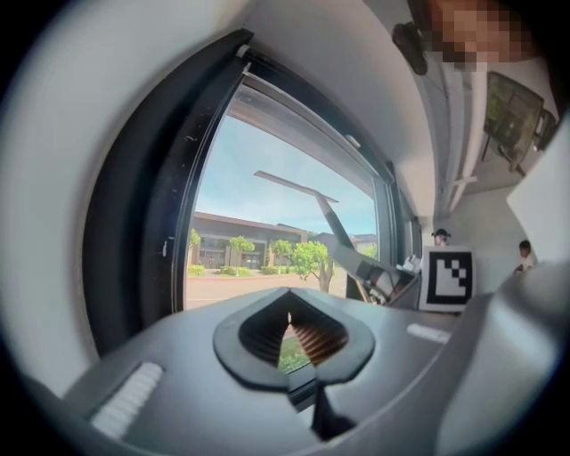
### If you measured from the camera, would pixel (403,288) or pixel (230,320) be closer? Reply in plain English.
Of pixel (403,288) and pixel (230,320), the camera is closer to pixel (230,320).

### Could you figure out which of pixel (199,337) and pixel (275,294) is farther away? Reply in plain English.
For pixel (199,337) versus pixel (275,294), the deeper object is pixel (275,294).

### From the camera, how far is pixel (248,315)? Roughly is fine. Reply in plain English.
Pixel (248,315) appears at a camera distance of 0.07 m.

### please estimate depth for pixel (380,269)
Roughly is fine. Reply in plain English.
Pixel (380,269) lies at roughly 0.15 m from the camera.

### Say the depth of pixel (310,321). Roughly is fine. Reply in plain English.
From the lens, pixel (310,321) is about 0.08 m away.

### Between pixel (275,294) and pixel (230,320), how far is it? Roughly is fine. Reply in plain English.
The direct distance between pixel (230,320) and pixel (275,294) works out to 0.04 m.

